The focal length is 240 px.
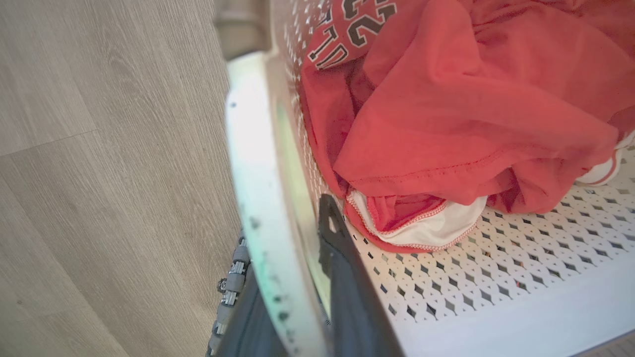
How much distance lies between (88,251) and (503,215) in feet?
2.042

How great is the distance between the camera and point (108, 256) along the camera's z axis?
0.430 meters

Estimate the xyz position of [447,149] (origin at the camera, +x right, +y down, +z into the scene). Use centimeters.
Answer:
(7.6, -1.1, 14.0)

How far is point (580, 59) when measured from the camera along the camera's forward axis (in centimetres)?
13.4

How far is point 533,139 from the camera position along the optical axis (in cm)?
13.4

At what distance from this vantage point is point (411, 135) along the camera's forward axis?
0.437ft

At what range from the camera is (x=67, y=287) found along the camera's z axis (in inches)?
17.42

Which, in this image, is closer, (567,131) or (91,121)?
(567,131)

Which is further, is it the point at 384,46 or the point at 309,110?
the point at 309,110

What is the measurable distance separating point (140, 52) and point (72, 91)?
0.395 ft

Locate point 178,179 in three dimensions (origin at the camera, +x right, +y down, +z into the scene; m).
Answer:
(-0.226, 0.016, 0.396)

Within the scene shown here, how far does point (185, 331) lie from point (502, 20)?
2.256 feet

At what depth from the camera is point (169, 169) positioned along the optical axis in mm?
390

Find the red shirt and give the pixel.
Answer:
(446,113)

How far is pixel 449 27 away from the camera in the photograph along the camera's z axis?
10.4cm

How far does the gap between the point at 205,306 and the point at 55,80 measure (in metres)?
0.461

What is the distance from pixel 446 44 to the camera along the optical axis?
104mm

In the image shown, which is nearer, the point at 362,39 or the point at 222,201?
the point at 362,39
